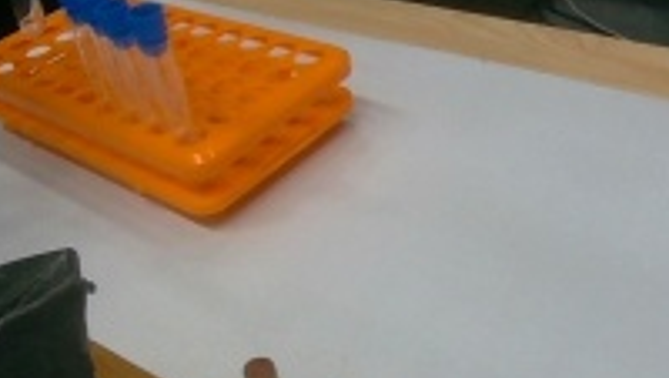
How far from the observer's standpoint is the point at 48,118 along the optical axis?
1.431ft

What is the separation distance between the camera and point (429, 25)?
0.574 m

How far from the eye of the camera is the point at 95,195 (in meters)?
0.424

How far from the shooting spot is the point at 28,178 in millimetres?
450

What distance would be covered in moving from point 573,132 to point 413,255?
12.7cm

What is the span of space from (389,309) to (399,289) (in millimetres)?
13

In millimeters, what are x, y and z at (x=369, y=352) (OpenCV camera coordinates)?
(15, 69, 299)

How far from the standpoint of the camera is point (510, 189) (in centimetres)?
36.9

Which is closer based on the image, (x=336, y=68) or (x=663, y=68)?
(x=336, y=68)

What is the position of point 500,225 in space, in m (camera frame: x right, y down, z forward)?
(0.081, 0.018, 0.348)

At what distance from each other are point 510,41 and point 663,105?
0.154m

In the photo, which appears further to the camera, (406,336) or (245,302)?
(245,302)

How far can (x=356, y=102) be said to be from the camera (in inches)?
18.11

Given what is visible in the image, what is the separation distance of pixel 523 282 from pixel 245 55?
0.693 feet

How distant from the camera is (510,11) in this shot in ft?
5.732

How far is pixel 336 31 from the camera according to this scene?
1.792 feet

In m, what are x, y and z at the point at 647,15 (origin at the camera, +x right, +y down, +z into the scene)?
(0.781, -0.432, 1.802)

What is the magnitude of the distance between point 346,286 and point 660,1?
1.808m

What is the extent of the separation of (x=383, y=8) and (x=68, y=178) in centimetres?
30.0

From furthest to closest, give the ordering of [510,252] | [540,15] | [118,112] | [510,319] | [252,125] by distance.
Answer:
[540,15], [118,112], [252,125], [510,252], [510,319]

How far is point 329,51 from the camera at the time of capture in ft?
1.361

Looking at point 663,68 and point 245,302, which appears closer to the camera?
point 245,302

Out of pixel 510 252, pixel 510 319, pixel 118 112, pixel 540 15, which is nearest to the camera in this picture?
pixel 510 319
